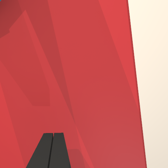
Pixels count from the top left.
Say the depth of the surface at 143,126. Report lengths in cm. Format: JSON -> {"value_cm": 108.4}
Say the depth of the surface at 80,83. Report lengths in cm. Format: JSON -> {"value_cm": 14.9}
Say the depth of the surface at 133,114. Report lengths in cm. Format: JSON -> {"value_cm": 16.1}
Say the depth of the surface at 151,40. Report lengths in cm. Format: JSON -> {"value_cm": 94.9}
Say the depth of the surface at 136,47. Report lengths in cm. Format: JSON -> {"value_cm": 95.3}
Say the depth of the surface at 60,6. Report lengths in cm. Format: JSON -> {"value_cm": 13.2}
